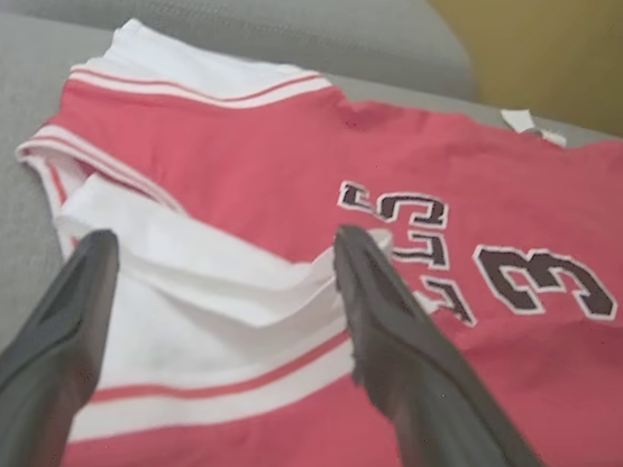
Relative to the point at x=201, y=399, how far back does the point at x=386, y=122 sit?
a: 38.9 centimeters
b: 19.3 centimeters
-> b
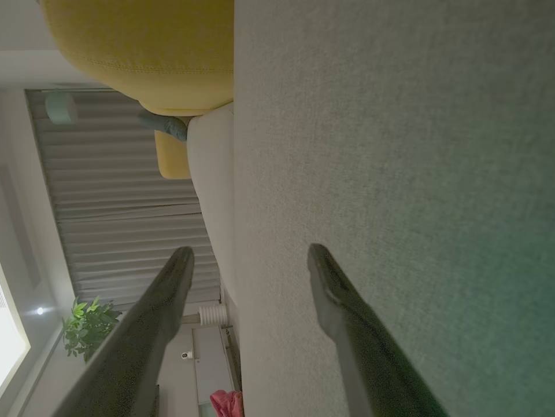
Relative to the point at x=520, y=247, how far back does the point at x=56, y=183 sit?
a: 319.5 centimeters
b: 642.7 centimeters
-> a
